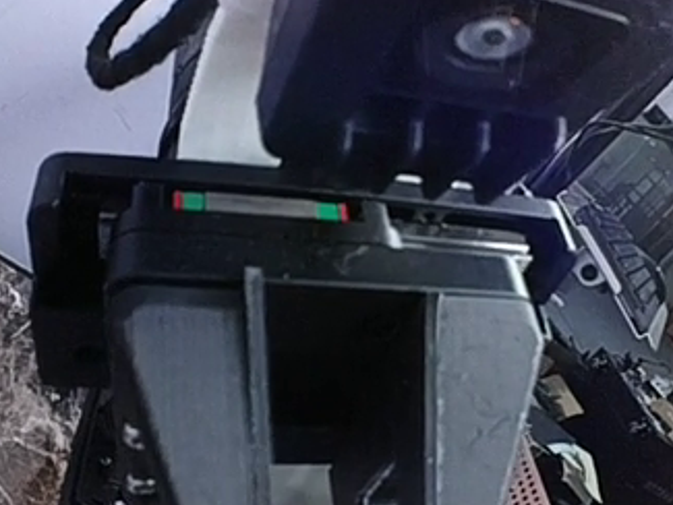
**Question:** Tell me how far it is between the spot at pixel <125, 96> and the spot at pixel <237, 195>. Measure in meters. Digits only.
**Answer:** 0.592

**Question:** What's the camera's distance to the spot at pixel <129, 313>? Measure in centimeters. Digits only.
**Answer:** 10.0

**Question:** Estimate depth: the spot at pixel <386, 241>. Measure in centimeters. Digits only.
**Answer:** 12.1

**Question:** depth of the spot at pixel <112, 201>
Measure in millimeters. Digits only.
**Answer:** 116

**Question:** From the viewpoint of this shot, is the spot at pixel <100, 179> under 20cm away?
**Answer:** yes

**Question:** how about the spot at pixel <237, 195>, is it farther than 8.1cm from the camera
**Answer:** yes

